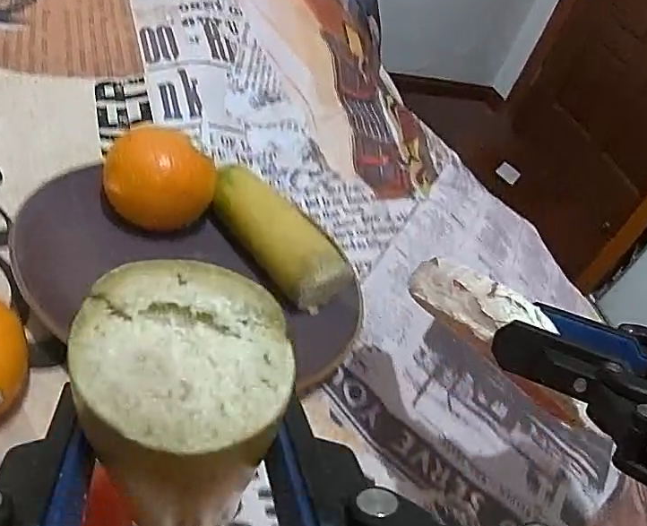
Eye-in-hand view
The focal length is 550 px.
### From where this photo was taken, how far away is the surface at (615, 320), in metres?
1.324 m

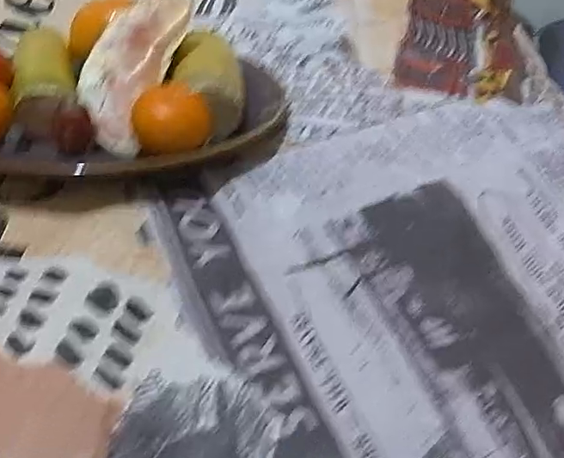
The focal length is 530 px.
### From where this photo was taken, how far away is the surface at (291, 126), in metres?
0.285 m

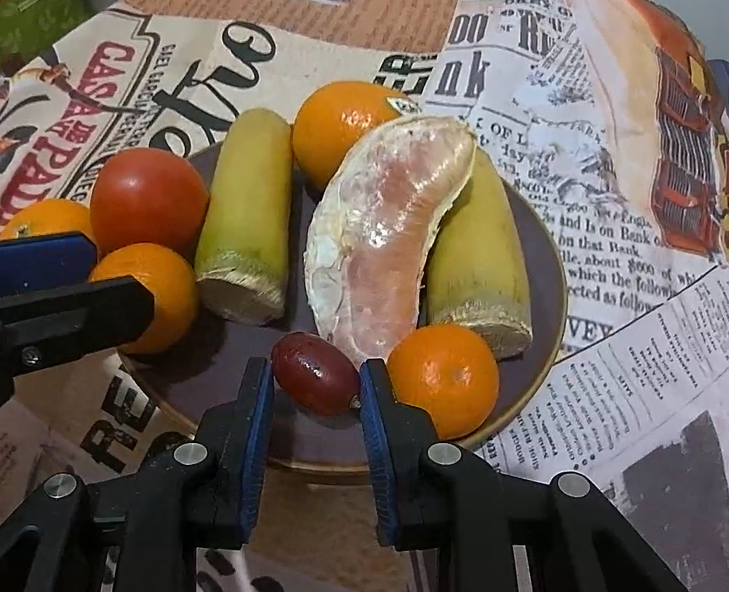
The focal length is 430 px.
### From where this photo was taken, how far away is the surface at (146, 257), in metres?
0.123 m

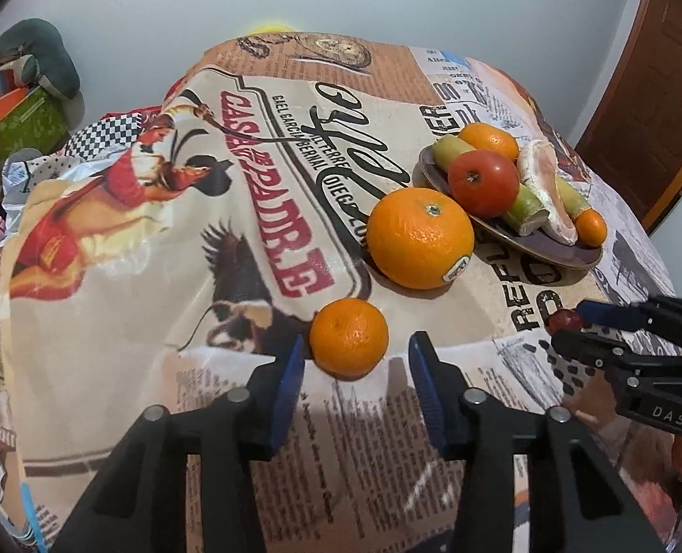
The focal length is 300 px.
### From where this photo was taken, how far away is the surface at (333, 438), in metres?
0.115 m

